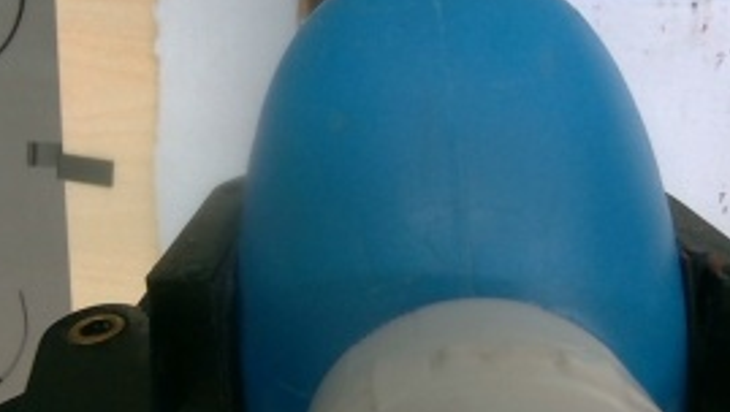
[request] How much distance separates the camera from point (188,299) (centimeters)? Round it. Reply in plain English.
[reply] In this image, the depth of point (188,299) is roughly 7 centimeters.
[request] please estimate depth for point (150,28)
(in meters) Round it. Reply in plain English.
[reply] The distance from the camera to point (150,28) is 0.43 meters.
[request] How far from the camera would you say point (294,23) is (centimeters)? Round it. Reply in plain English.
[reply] Along the camera's viewing axis, point (294,23) is 41 centimeters out.
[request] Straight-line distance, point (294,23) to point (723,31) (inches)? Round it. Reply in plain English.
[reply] The distance from point (294,23) to point (723,31) is 12 inches.
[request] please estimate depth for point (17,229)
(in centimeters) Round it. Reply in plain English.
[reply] In this image, the depth of point (17,229) is roughly 127 centimeters.
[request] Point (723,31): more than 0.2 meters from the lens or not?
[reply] Yes.
